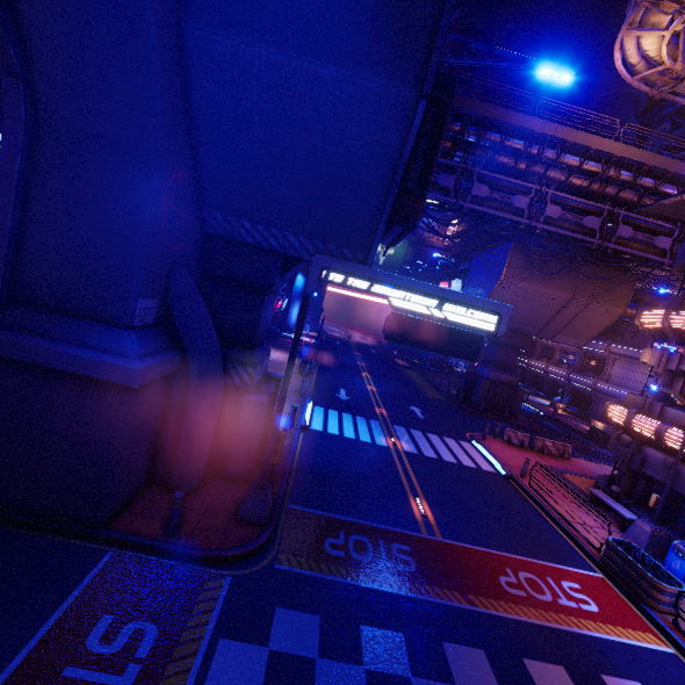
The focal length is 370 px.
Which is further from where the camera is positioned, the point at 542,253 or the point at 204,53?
the point at 542,253

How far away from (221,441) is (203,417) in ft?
6.15

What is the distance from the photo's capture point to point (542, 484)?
16707 millimetres

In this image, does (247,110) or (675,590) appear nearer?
(247,110)

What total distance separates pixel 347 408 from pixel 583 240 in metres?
19.4

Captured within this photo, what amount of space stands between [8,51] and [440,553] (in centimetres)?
1521

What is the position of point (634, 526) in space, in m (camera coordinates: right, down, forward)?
(11.37, 7.17, 14.36)

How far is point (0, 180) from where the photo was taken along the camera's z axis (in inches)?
296

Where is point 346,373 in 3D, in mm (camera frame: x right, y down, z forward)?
(368, 2865, 34316)

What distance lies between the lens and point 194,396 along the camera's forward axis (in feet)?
32.5

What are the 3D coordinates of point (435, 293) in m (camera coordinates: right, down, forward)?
(2.38, -1.25, 9.48)

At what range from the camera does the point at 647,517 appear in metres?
15.6

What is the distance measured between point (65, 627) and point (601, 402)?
50177 millimetres

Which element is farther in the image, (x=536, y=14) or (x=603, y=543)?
(x=536, y=14)

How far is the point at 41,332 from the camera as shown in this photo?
7.81 meters

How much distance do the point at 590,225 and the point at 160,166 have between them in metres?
26.1

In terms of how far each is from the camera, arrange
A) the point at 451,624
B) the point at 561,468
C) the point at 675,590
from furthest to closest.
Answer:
the point at 561,468
the point at 675,590
the point at 451,624

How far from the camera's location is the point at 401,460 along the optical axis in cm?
1719

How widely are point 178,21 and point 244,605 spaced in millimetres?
11609

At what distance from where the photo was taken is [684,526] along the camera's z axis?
14615 mm

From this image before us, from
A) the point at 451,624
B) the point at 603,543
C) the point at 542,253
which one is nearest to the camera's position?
the point at 451,624

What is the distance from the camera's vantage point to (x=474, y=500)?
14968 mm

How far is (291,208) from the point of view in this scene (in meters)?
9.96
